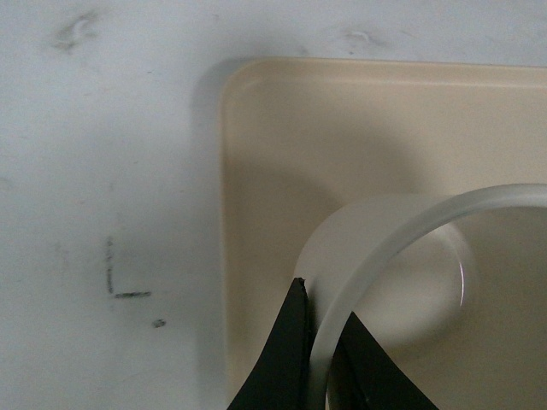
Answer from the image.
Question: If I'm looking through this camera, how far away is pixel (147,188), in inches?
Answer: 6.9 in

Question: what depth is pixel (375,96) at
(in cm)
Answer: 20.4 cm

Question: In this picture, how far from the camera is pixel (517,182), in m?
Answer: 0.204 m

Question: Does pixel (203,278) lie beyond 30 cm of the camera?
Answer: No

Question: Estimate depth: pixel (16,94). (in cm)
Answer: 17.6 cm

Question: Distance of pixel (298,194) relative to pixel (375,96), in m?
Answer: 0.080 m

